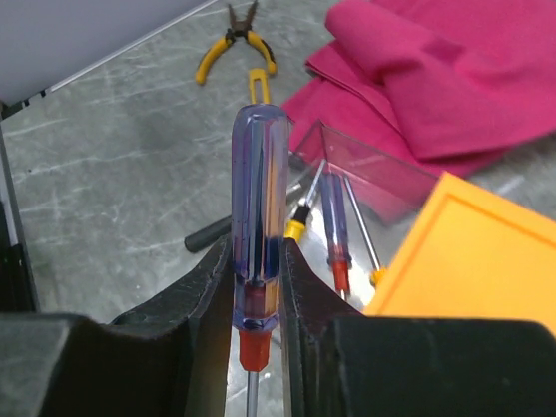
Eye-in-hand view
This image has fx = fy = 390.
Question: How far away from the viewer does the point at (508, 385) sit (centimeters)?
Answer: I'd say 3.0 centimeters.

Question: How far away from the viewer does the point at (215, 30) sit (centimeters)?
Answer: I'd say 57.0 centimeters.

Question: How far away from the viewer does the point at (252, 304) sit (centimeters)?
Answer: I'd say 14.3 centimeters.

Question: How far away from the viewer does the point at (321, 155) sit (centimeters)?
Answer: I'd say 35.3 centimeters.

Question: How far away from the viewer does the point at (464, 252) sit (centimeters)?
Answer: I'd say 25.1 centimeters.

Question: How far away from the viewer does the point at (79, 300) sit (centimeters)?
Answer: I'd say 44.7 centimeters.

